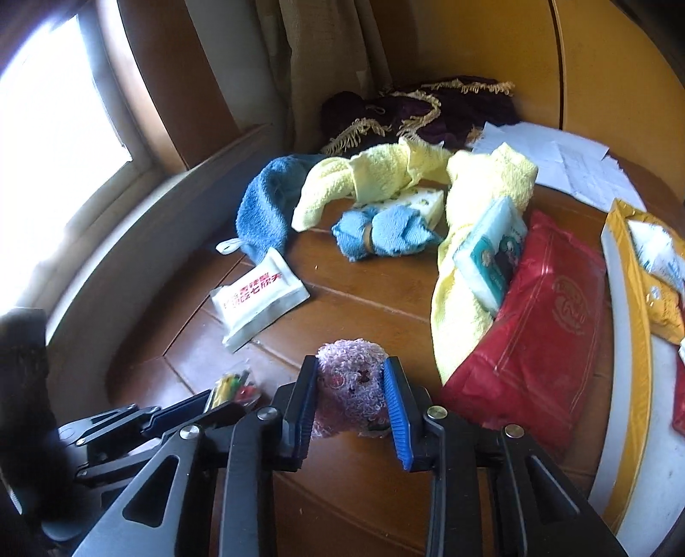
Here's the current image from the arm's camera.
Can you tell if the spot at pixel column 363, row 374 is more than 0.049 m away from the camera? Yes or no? Yes.
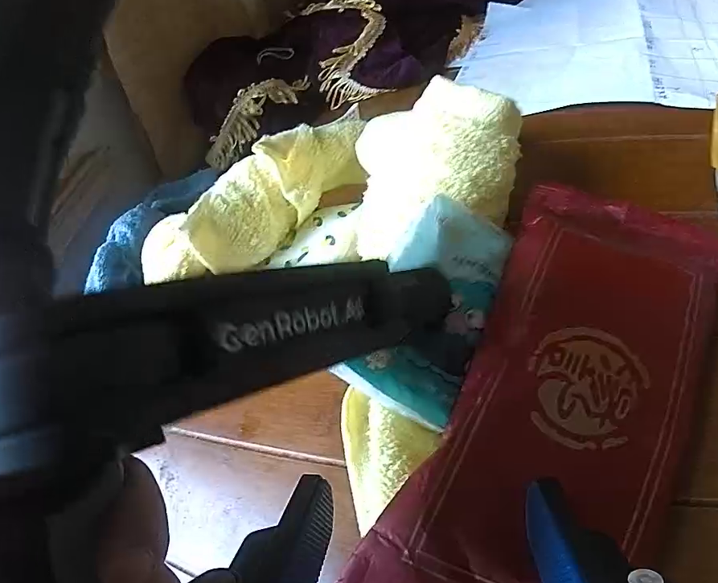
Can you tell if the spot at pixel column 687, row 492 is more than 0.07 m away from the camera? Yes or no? Yes.
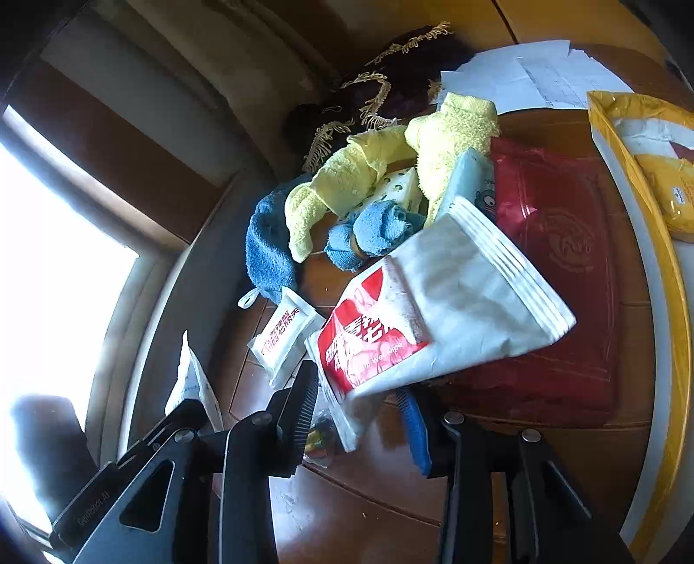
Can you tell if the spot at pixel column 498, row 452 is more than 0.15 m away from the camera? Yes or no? No.
